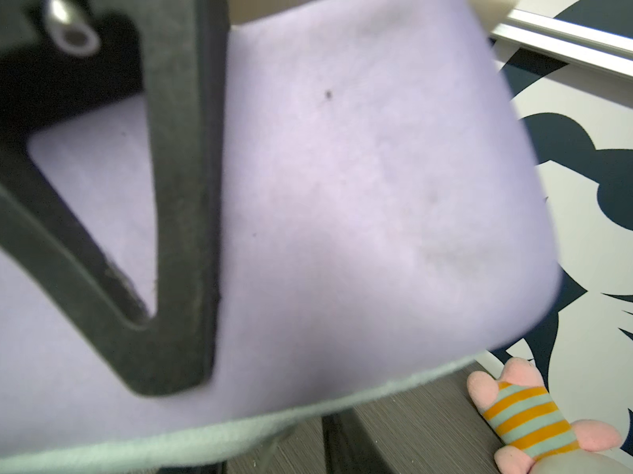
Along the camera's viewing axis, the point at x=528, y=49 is 0.427 m out.
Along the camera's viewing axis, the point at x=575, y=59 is 0.389 m out.
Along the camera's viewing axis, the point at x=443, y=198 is 0.055 m out.
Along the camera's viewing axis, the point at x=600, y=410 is 0.441 m out.
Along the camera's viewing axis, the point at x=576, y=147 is 0.414 m out.
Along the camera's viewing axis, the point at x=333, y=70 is 0.059 m out.
